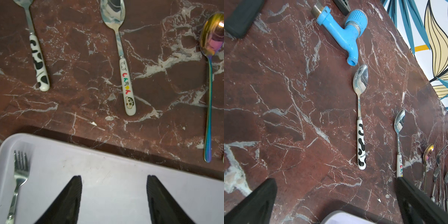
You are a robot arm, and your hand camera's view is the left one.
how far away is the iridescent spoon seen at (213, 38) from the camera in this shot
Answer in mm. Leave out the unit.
187

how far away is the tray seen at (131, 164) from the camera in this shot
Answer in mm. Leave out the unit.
199

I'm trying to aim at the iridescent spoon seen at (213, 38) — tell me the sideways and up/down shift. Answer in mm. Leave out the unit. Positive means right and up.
+146, +93

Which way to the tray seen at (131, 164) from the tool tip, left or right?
right

